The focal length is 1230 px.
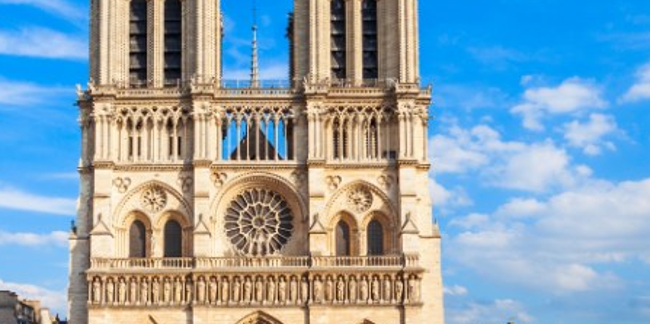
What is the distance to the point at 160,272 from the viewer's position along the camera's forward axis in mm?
56206

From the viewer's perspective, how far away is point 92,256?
56225 mm

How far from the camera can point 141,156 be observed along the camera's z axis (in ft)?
191

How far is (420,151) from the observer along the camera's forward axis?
59.1 meters

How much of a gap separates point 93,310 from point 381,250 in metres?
13.9

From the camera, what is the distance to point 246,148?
197 feet

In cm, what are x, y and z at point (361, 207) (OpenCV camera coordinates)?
(172, 214, 5866)

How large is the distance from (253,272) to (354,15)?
1381 cm

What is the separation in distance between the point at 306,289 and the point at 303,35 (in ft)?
41.7

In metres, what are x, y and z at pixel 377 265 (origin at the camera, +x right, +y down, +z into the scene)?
(2.42, 4.77, 57.16)

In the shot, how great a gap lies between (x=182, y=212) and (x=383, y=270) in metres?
9.80

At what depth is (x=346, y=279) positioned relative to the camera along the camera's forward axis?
56.8m

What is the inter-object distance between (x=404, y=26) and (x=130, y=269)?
57.7 feet

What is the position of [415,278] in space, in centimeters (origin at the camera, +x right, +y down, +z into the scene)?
(412, 533, 5667)

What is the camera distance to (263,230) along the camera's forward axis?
58.9 meters

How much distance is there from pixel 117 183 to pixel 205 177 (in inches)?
165

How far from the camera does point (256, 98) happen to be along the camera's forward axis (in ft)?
194

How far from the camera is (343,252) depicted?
58.9 metres
